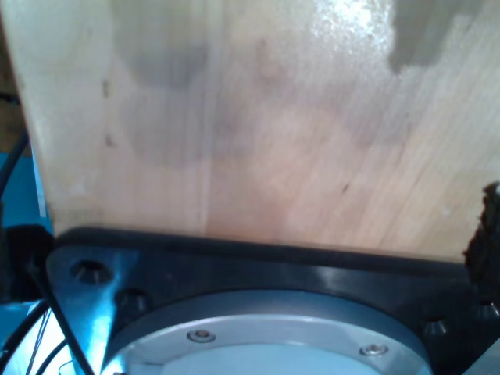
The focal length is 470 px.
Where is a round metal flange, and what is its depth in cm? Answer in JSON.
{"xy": [248, 332], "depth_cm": 14.1}
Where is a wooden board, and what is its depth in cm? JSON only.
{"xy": [325, 124], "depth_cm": 10.7}
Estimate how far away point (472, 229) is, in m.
0.130
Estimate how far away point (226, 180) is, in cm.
11.9
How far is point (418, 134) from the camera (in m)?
0.108
